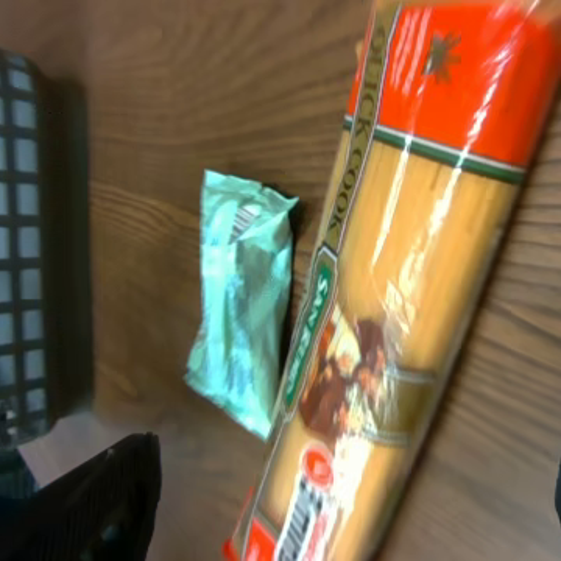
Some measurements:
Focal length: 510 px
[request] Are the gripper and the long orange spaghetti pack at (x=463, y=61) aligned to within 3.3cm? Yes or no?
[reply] no
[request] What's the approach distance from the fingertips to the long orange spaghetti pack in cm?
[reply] 10.1
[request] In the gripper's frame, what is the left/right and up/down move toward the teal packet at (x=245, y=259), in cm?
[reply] 5.7 to the left / 2.6 down
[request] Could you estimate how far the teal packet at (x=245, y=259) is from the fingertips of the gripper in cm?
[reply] 17.5
